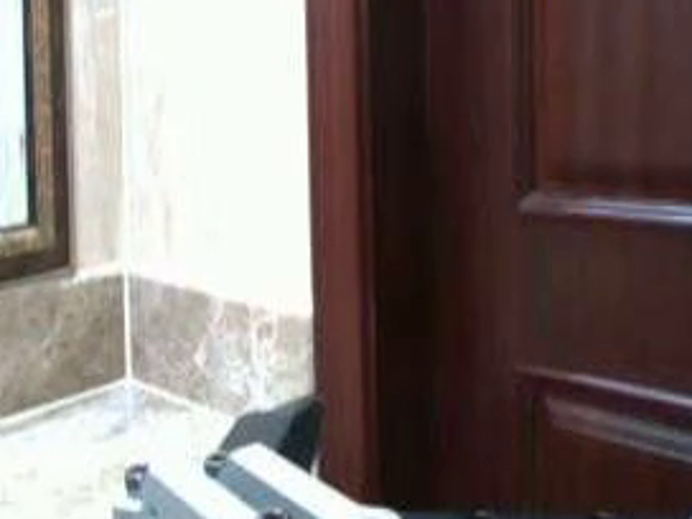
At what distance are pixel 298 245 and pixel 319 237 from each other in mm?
55

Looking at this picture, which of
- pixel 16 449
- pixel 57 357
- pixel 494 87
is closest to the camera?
pixel 494 87

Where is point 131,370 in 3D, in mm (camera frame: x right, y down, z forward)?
(-290, 109, 1225)

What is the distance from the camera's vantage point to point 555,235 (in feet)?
2.79

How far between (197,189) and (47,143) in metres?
0.19

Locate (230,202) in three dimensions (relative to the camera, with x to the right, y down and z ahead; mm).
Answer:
(-139, -57, 1063)

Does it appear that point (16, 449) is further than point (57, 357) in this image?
No

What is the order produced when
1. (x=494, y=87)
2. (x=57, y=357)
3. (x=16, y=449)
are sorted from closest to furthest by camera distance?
(x=494, y=87)
(x=16, y=449)
(x=57, y=357)

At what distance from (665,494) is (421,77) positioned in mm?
424

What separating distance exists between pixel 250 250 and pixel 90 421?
25.7cm

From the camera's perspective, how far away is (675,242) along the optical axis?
759 mm

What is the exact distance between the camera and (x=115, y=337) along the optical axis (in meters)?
1.21

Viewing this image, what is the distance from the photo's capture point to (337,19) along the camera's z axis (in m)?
0.88

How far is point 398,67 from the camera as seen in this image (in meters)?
0.91

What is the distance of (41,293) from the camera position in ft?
3.73

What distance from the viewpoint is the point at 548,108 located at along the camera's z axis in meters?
0.84

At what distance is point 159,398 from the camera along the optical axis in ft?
3.79

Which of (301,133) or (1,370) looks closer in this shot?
(301,133)

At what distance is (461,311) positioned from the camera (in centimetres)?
95.0

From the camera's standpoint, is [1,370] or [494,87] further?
[1,370]

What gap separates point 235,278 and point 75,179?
0.857ft

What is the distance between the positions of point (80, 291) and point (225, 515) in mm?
1078

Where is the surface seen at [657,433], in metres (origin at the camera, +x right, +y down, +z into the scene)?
(0.304, 0.128, 0.795)
